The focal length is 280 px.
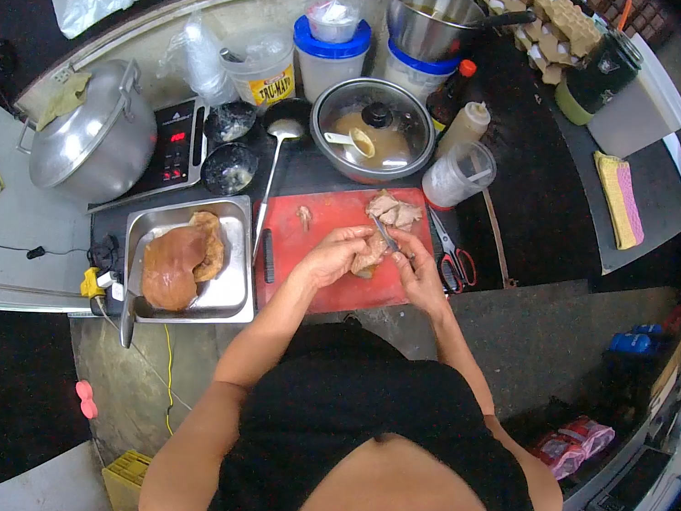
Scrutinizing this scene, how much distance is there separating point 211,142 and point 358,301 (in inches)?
20.69

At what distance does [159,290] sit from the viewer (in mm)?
481

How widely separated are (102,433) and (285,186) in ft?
6.835

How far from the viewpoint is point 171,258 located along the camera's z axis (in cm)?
49.5

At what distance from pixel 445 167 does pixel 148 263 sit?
2.096ft

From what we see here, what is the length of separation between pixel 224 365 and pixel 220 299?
26.9 cm

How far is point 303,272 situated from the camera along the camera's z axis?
1.237ft

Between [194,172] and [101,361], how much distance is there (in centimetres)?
158.4

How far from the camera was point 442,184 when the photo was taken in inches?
21.00

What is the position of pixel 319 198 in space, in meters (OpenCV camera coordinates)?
(-0.047, -0.127, 0.616)

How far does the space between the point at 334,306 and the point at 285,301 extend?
219 mm

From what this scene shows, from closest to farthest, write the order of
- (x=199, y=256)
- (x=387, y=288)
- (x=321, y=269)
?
(x=321, y=269) < (x=199, y=256) < (x=387, y=288)

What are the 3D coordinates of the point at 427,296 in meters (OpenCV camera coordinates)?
(0.124, 0.057, 0.380)

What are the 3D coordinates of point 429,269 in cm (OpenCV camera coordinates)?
(12.7, 2.0, 38.5)

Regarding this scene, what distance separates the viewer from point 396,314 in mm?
1312

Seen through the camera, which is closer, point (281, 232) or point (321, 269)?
point (321, 269)

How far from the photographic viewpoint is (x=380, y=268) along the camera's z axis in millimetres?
627

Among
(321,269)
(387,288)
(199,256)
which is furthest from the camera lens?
(387,288)

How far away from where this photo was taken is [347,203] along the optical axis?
62.4cm

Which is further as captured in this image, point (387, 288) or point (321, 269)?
point (387, 288)

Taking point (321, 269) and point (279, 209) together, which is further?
point (279, 209)

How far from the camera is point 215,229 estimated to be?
571 millimetres

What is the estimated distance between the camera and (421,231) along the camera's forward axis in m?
0.620
